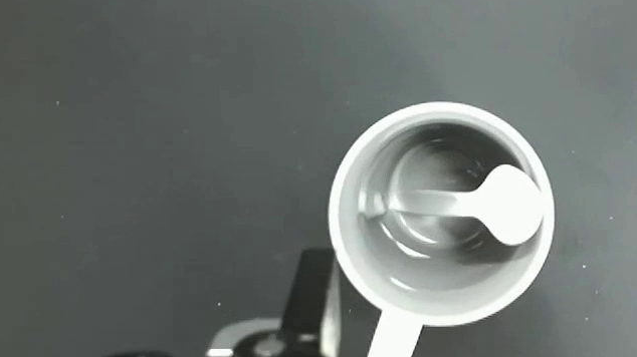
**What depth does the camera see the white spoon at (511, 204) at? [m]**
0.277 m

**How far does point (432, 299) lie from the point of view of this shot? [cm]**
29.9 cm

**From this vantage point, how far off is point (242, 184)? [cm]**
42.2 cm

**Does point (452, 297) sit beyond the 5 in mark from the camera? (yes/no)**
yes

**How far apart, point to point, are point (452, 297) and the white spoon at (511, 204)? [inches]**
1.9 in

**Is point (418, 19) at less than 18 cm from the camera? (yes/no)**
no

